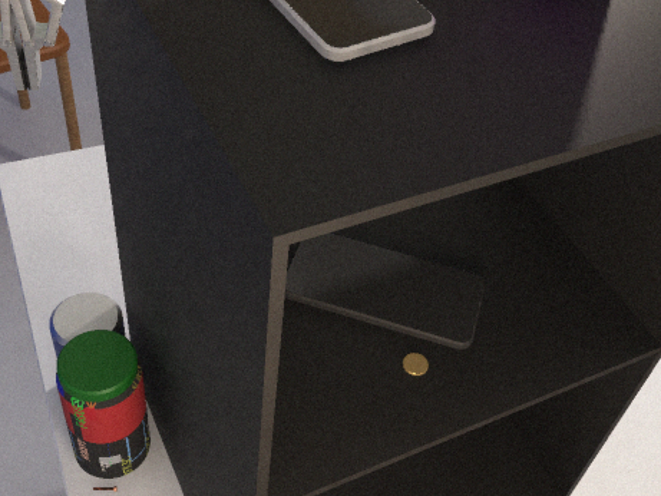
Relative to the camera, the jar seen at (103, 403) sits at a depth of 28.7 inches.
From the camera's viewpoint, the closer of the point at (243, 340) and the point at (69, 351) is the point at (243, 340).
From the look of it, the point at (45, 341) is 36.3 inches from the camera.
Along the camera's viewing axis, the point at (63, 324) is 31.2 inches out.
From the look of it, the point at (270, 95) is 16.1 inches from the camera.
The distance separating the jar seen at (103, 403) and the point at (270, 95) is roughly 16.3 inches.
Between the point at (178, 486) and the point at (628, 384), the lens is nearest to the point at (628, 384).
As the crow flies, the point at (45, 341) to the point at (243, 340) is 21.6 inches.
